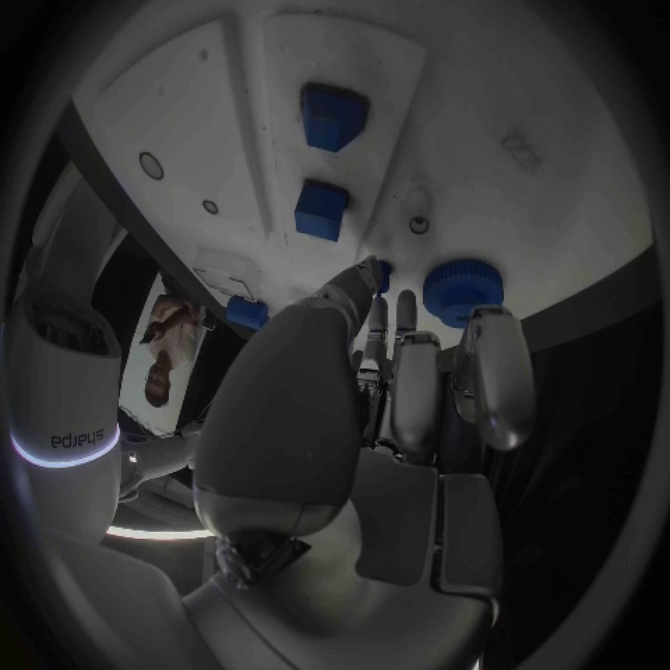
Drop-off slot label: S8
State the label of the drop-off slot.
The drop-off slot is labelled S8.
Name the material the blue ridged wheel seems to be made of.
Blue plastic
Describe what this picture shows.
A robotic hand reaches toward several blue parts on a pale surface, with a robot arm and a person visible off to the left in a dim fisheye view.
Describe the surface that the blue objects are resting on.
They are on a smooth, pale tabletop with raised panels.
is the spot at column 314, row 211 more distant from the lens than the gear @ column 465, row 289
no
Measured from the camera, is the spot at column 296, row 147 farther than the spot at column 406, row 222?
no
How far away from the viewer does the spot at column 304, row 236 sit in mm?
111 millimeters
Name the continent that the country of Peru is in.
Peru is in South America.
